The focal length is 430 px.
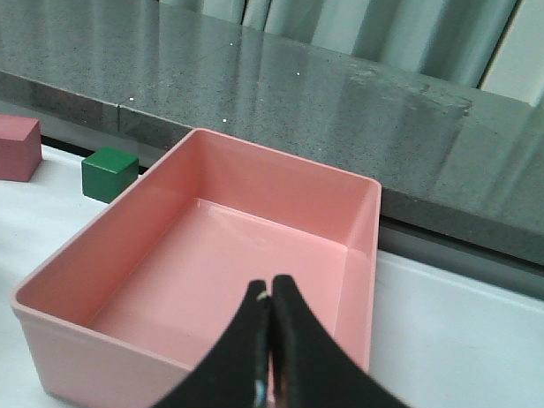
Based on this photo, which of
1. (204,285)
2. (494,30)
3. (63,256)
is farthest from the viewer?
(494,30)

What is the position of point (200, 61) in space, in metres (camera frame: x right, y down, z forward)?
(-0.130, -0.261, 0.789)

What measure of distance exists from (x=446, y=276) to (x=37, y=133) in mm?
554

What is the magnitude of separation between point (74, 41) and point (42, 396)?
61.3 cm

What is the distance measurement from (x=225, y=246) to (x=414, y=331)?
0.746 feet

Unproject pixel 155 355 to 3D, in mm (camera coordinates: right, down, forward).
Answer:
(-72, 94, 273)

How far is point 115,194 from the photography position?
0.534 meters

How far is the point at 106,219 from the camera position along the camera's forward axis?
374 mm

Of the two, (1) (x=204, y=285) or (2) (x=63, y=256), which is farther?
(1) (x=204, y=285)

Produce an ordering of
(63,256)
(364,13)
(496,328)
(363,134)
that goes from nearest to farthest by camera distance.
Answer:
(63,256) < (496,328) < (363,134) < (364,13)

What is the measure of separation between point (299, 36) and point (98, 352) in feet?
3.300

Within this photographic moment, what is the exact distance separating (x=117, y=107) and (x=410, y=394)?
47.1 centimetres

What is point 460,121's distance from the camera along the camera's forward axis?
78.4cm

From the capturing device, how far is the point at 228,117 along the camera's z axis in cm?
60.3

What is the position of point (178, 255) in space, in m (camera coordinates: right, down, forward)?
(-0.104, 0.057, 0.483)

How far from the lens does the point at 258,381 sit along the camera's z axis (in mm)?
70

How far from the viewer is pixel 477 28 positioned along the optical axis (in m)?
0.973

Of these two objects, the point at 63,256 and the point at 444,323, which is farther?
the point at 444,323

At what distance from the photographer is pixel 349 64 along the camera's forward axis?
98.2cm

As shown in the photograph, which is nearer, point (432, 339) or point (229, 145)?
point (432, 339)

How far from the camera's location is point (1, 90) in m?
0.594

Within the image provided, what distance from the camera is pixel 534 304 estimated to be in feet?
1.768

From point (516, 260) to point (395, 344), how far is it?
21.0 centimetres
